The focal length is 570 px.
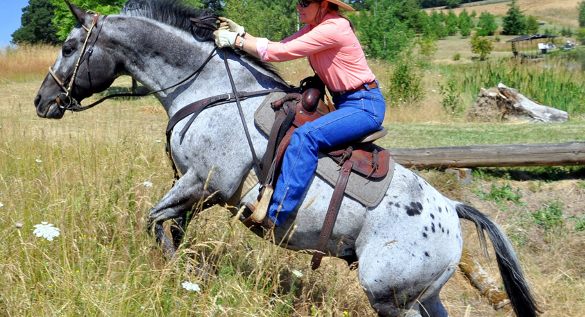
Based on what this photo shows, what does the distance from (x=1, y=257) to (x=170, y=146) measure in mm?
1344

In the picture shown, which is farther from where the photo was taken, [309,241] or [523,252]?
[523,252]

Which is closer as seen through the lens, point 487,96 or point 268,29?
point 487,96

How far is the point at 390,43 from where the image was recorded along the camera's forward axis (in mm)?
22870

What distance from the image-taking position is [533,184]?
330 inches

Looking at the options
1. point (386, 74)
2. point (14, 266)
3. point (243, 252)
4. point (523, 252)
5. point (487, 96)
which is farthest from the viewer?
point (386, 74)

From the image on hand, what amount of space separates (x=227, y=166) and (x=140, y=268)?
0.93 metres

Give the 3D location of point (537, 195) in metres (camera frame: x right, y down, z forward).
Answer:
(3.39, 0.51, 8.18)

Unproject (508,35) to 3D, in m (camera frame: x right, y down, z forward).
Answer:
(25.21, -14.49, 68.36)

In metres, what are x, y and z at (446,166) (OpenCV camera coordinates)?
(2.15, 0.10, 8.16)

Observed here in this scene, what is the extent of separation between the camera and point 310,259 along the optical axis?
4.99m

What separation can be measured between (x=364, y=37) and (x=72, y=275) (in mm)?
21428

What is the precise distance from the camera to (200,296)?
3803mm

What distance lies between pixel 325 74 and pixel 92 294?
201cm

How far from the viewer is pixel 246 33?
12.9 ft

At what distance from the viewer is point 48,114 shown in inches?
159

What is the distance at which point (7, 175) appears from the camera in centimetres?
554

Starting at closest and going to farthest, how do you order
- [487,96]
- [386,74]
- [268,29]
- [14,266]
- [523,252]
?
[14,266] < [523,252] < [487,96] < [386,74] < [268,29]

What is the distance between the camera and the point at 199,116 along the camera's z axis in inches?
154

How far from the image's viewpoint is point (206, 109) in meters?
3.93

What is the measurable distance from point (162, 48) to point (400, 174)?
6.17 feet

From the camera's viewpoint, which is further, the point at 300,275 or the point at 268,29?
the point at 268,29

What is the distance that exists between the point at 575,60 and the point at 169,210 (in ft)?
93.5
